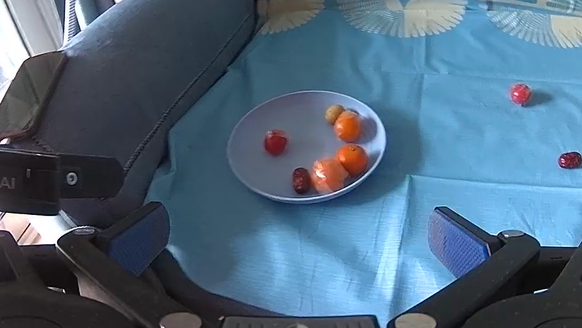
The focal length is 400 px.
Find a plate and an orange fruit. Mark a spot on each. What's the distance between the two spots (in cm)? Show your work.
Plate: at (298, 114), depth ≈ 55.9 cm
Orange fruit: at (351, 157), depth ≈ 45.9 cm
Difference across the image ≈ 8.0 cm
Depth difference = 55.9 − 45.9 = 10.0 cm
Straight-line distance = √(difference across the image² + depth difference²) = √(8.0² + 10.0²) = 12.8 cm
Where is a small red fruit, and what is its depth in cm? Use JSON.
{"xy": [275, 140], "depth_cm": 50.6}
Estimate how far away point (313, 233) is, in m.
0.41
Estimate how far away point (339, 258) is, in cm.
38.5
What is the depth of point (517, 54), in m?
0.61
